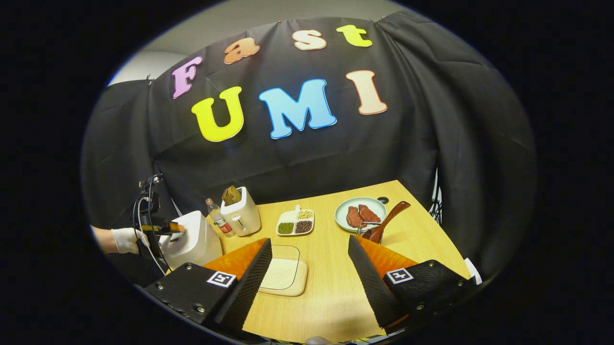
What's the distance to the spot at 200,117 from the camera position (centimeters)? 65.9
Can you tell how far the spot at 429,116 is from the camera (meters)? 0.592
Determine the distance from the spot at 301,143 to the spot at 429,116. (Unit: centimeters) 74.1
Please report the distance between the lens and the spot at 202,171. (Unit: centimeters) 77.7
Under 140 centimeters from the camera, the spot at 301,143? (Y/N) Y
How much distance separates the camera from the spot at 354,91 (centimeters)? 66.4
